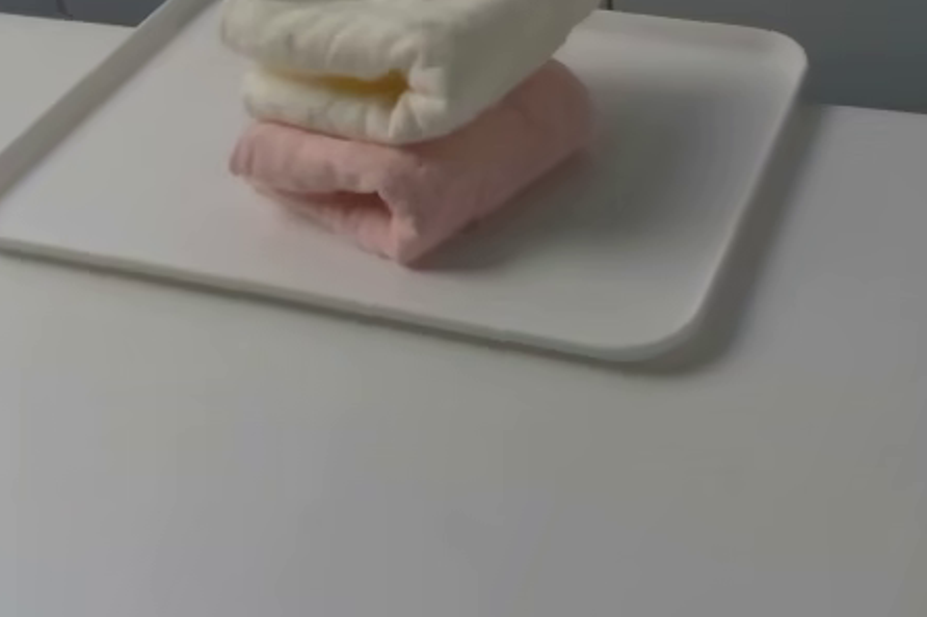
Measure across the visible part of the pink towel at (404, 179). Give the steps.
Actual size ≈ 14.8 cm
Opposite edges: (285, 204), (584, 142)
Apparent size = √((584 - 285)² + (204 - 142)²) = 305 px
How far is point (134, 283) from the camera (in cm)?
57.6
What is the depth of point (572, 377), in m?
0.52
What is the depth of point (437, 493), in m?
0.48
